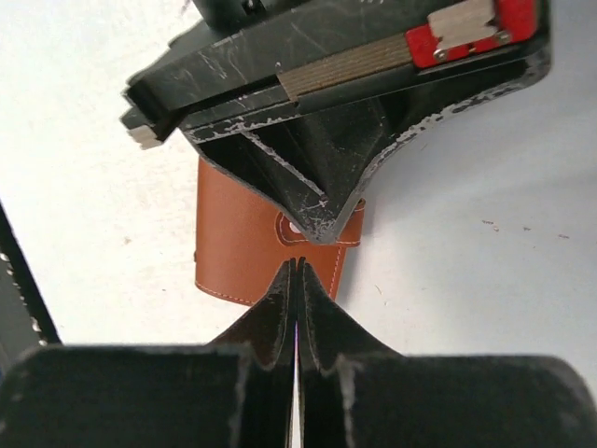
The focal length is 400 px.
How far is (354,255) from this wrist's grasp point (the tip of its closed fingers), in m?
0.062

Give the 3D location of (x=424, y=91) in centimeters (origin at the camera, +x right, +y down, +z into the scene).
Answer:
(3.1, -3.2, 9.7)

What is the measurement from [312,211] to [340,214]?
1.1 centimetres

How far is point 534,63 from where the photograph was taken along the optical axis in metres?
0.074

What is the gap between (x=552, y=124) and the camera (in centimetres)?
16.3

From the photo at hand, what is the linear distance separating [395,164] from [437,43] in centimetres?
11.9

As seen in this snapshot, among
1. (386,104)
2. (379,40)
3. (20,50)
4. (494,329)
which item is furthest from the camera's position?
(20,50)

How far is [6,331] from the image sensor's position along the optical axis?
292 mm

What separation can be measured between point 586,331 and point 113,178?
0.255m

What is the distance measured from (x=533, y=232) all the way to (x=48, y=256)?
0.281 m

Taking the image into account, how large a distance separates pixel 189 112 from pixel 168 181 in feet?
0.376

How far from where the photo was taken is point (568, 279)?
17.9cm

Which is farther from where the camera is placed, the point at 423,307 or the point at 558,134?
the point at 423,307

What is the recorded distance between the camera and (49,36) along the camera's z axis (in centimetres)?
21.4

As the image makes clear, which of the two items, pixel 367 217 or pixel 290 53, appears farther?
pixel 367 217

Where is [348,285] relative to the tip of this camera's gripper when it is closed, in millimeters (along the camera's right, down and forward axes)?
(27, 15, 60)

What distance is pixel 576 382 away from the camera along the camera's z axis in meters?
0.032

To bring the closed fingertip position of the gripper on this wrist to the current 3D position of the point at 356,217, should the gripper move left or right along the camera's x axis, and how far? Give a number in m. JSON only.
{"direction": "right", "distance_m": 0.028}

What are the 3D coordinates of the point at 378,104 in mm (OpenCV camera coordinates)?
(21, -31, 104)

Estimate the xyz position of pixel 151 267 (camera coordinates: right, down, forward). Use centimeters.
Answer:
(-8.8, 2.6, 24.2)

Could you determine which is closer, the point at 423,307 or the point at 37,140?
the point at 423,307

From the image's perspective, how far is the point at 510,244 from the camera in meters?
0.181

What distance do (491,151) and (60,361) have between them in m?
0.178

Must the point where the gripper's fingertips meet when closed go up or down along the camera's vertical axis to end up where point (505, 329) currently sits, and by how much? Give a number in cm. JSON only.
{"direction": "down", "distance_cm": 3.4}

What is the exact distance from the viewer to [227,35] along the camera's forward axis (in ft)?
0.270

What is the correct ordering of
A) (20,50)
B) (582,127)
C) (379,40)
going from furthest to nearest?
(20,50), (582,127), (379,40)

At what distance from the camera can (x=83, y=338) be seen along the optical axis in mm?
276
